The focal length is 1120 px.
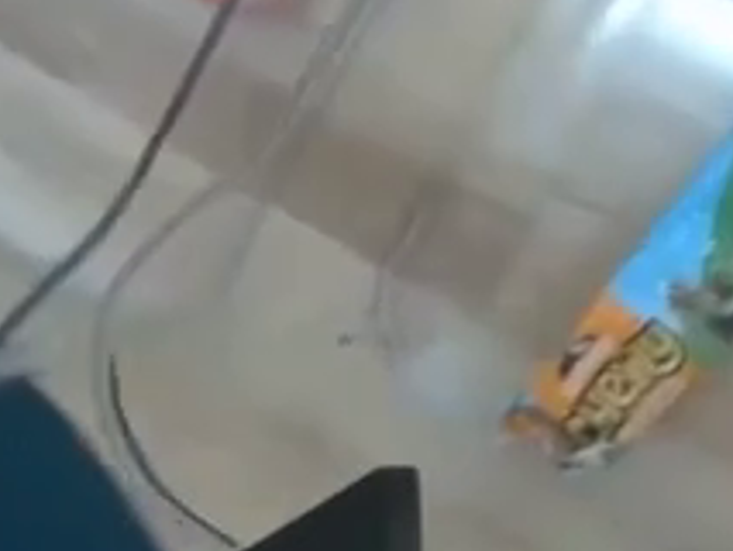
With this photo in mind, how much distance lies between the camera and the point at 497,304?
0.282m

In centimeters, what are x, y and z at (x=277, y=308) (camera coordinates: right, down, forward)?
(-2.2, 0.9, 30.0)

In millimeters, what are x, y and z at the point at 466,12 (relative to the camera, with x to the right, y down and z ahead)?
(26, -65, 282)

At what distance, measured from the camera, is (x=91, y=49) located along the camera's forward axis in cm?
31.2

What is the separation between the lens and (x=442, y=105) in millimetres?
284

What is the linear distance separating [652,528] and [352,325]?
93 millimetres

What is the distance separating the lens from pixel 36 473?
1.051 ft

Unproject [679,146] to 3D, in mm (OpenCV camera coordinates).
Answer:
(77, -32, 267)

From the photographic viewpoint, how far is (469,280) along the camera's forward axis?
0.284 meters

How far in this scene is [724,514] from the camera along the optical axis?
26.7 centimetres

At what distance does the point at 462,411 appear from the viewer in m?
0.287

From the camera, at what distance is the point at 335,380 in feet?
0.973

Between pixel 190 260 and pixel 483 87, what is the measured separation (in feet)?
0.293

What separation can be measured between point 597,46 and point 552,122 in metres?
0.021

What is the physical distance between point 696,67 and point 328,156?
0.096m

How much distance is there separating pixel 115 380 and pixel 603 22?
159 mm

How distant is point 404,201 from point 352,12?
1.94 inches

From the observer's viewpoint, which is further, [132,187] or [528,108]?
[132,187]

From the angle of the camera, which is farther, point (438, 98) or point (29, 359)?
point (29, 359)

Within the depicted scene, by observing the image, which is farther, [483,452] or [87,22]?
[87,22]

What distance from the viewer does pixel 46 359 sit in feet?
1.051
